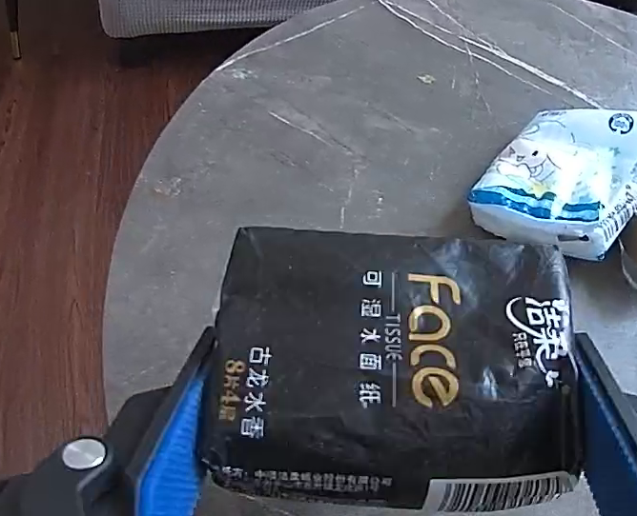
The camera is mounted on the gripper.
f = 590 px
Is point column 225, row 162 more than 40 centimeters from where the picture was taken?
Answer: no
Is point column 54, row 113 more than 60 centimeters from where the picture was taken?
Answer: yes
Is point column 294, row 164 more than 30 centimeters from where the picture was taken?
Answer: no
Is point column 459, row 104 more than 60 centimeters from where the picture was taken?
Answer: no
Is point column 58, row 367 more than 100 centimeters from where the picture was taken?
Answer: no
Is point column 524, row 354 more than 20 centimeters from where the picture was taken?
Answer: no
